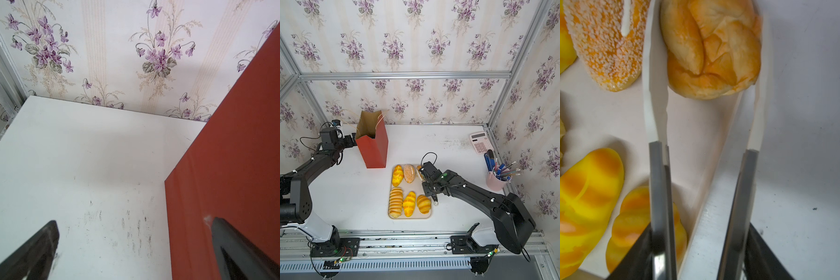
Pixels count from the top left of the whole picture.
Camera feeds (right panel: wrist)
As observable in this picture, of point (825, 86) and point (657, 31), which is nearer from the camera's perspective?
point (657, 31)

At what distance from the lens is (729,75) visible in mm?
105

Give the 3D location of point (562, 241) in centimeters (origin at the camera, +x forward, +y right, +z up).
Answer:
(12.8, -11.5, -7.8)

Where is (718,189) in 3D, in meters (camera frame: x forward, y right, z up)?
(0.165, 0.019, -0.048)

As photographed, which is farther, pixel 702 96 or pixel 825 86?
pixel 825 86

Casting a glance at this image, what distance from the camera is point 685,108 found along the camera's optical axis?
6.20 inches

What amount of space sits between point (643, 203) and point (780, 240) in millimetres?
147

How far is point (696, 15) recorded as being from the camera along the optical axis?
0.327 feet

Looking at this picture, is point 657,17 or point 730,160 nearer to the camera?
point 657,17

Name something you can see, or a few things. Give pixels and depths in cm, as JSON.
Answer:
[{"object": "knot roll", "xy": [712, 48], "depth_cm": 10.5}, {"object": "speckled bun", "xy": [608, 43], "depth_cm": 11.4}]

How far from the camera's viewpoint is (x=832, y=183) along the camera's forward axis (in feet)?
0.541

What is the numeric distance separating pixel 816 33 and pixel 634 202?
228 mm

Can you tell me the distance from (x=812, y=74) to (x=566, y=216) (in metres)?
0.253

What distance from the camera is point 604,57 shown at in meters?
0.119

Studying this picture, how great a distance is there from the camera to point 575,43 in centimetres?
11.5

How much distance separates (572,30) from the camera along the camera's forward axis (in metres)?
0.110

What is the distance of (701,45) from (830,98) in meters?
0.142

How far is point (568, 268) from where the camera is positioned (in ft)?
0.455
